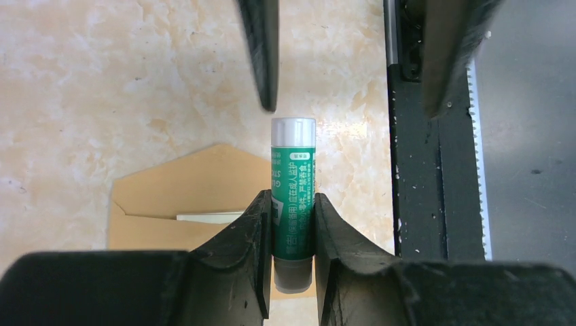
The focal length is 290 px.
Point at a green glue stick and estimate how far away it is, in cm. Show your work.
Position in the image: (293, 129)
Edge pixels: (293, 118), (293, 293)
Apparent size = 293 - 118 = 175 px
Actual size ~ 7.4 cm
Distance from the camera = focal length * actual size / apparent size = 290 * 7.4 / 175 = 12.3 cm
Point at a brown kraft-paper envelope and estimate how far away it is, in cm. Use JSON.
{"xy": [210, 181], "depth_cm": 32.1}
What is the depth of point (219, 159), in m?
0.325
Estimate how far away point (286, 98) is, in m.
0.354
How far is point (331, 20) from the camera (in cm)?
38.4
